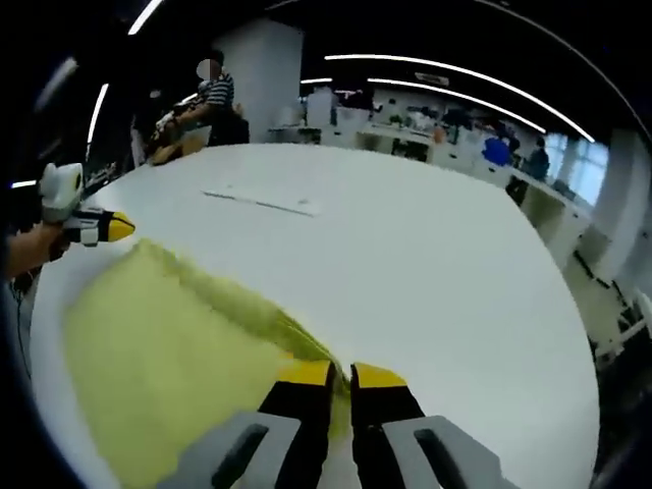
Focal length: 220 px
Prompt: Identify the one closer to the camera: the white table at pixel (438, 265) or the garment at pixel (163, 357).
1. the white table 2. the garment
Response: 2.

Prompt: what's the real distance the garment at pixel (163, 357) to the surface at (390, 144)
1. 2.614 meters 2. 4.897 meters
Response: 2.

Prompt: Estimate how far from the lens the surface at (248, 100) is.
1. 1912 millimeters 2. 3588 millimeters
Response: 1.

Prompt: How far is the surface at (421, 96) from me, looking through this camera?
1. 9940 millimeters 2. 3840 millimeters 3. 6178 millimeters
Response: 2.

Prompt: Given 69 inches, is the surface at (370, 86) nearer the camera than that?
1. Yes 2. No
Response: 2.

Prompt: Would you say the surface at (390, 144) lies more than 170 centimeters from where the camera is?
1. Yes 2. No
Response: 1.

